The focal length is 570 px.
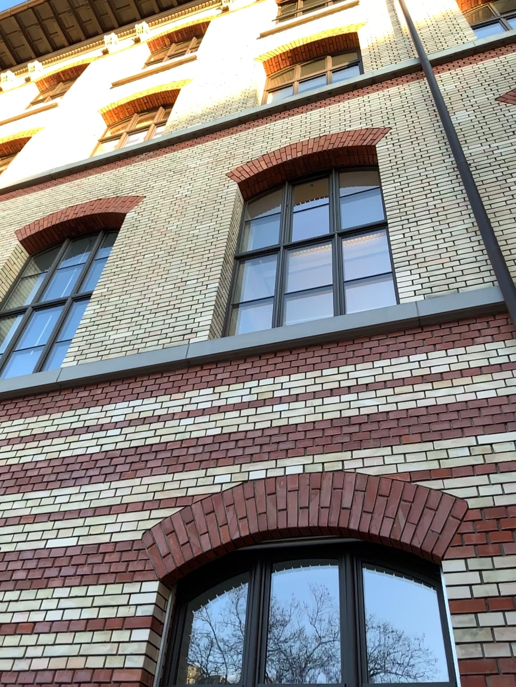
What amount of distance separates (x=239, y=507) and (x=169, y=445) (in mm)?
857

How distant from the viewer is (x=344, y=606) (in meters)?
3.31

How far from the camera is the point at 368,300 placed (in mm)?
4855

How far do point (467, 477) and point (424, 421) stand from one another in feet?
1.63

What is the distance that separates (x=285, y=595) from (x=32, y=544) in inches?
78.3

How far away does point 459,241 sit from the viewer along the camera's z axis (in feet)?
16.2

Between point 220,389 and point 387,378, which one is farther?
point 220,389

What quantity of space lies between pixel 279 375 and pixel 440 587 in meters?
1.91

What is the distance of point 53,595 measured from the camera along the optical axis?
3.72 m

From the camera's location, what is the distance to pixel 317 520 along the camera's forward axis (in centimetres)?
354

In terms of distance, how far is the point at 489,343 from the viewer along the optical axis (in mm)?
3963

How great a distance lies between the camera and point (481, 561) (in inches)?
119

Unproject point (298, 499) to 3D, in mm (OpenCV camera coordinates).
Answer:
(264, 1039, 3656)

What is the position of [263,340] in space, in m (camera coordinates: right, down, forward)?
(0.05, 0.03, 4.75)

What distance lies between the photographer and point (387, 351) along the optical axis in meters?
4.31

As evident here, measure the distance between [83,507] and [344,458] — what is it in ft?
6.34

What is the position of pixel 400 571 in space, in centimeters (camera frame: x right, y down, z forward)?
(85, 138, 337)

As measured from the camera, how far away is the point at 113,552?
3.80 meters

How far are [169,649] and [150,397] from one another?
1.94m
